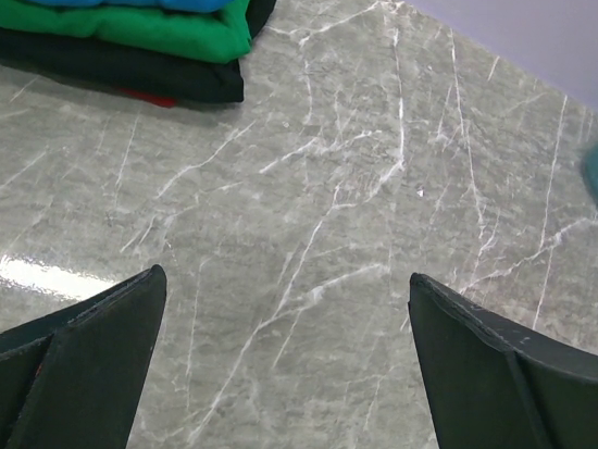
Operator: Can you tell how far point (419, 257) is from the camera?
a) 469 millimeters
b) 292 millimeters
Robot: a
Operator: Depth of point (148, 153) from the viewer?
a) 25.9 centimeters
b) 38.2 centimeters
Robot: b
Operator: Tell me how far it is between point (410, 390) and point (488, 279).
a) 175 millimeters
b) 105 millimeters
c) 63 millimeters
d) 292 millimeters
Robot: a
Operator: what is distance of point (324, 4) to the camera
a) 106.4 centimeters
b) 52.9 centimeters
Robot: b
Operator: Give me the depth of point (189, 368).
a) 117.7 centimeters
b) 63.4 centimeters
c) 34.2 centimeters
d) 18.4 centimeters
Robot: c
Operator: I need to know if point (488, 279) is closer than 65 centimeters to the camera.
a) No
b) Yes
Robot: b
